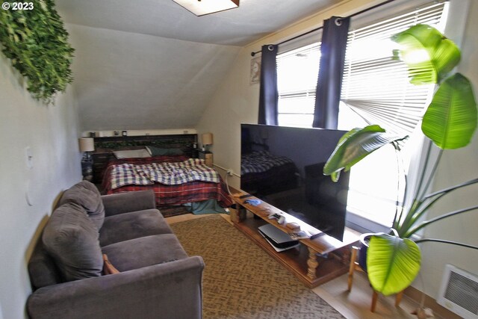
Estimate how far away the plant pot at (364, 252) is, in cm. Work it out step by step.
Endpoints: (372, 233), (363, 271)
True size ≈ 30.3 cm
Size in the image = sqrt((372 - 363)^2 + (271 - 233)^2) = 39 px
Focal length ≈ 230 px
Distance from the camera = focal length * true size / size in the image = 230 * 30.3 / 39 = 178.7 cm
